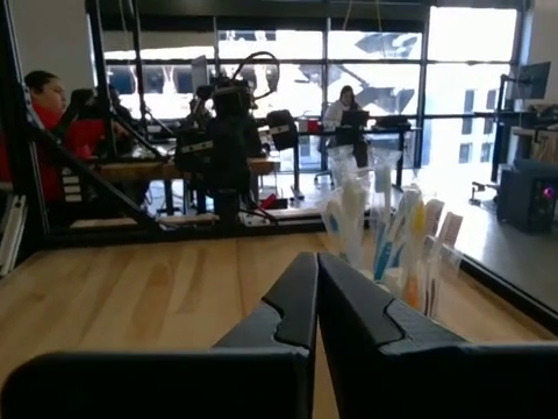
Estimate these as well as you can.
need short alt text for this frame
Dark gripper fingers above a wooden table in a bright room with large windows.
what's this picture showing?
A wrist-camera view over a wooden tabletop with a clump of clear plastic-wrapped items on it, and two people and a black robot setup in the room behind.
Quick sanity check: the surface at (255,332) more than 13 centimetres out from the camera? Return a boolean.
false
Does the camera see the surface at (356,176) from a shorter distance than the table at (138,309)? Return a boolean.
true
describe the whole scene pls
The dark gripper fingers point out over a light wood work surface, with thin colorful items in clear plastic standing toward the right. Behind it there's black robot equipment, a person in red on the left and another person at a desk further back. Large windows along the back wall let in bright daylight.
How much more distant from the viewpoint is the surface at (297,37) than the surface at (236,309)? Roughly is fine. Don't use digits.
three hundred seventy-nine centimetres
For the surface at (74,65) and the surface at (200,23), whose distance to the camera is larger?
the surface at (200,23)
